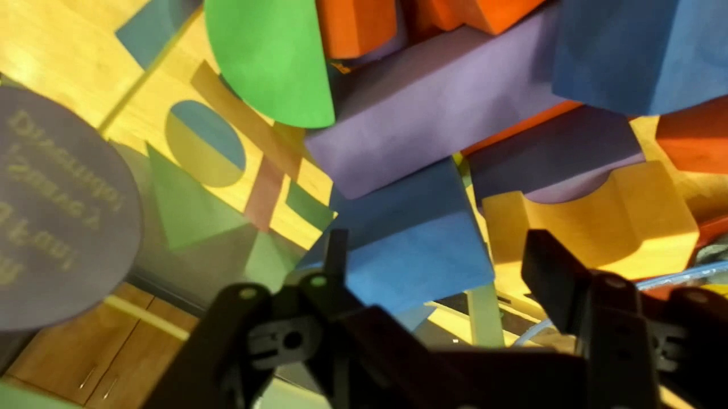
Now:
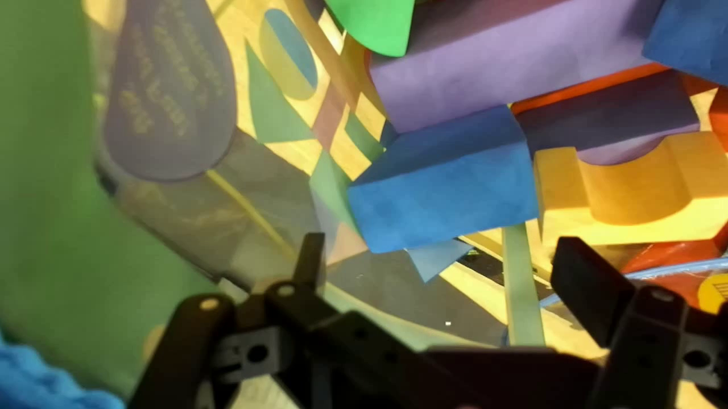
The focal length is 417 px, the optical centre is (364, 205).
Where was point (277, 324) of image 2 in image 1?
on the gripper
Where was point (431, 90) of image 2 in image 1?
[370, 149]
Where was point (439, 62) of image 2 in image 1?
[371, 123]
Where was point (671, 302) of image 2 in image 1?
on the gripper
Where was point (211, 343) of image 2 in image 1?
on the gripper
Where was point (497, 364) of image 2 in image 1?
on the gripper
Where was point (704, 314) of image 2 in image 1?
on the gripper
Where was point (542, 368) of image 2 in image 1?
on the gripper
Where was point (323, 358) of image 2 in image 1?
on the gripper
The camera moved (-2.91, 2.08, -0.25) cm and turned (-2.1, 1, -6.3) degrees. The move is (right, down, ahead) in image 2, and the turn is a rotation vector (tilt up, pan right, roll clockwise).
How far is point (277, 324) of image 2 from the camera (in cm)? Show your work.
In image 1: it moves with the camera, so can't triangulate
Depth ≈ 10.8 cm
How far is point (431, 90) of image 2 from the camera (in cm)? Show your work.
In image 1: (370, 149)
Lens distortion: small
With the camera's turn undone = (370, 149) rotated by (2.1, -1, 6.3) degrees = (370, 134)
Disparity in x = 370 - 431 = -61 px
Pixels from centre = 370 - 364 = 6 px
Depth = (focal length * move right - pixels from centre * move ahead) / disparity = (417 * (-2.91) - 6 * (-0.25)) / (-61) = (-1213.47 - (-1.5)) / (-61) = -1211.97 / (-61) = 19.9 cm
